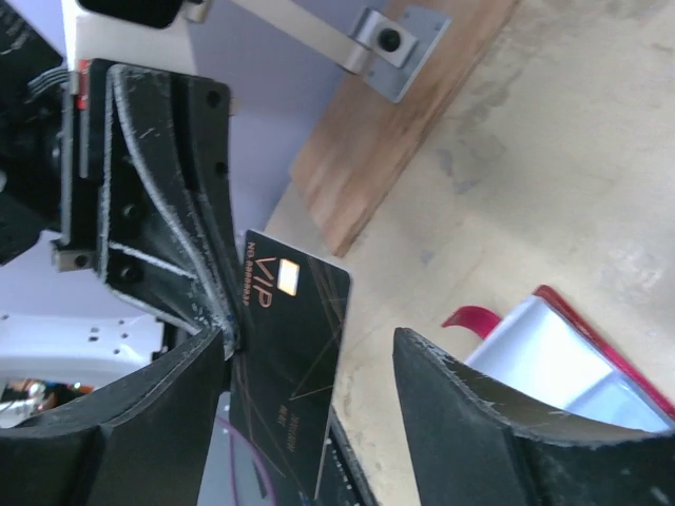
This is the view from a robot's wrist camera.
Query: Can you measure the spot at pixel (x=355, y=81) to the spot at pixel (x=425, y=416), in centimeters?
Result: 56.9 cm
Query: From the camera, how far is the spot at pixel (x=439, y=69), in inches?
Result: 18.6 in
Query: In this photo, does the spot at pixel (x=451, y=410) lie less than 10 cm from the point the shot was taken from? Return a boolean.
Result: true
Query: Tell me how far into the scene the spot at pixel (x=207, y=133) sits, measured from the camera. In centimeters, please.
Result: 20.3 cm
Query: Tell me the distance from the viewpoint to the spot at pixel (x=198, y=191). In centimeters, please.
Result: 19.6 cm
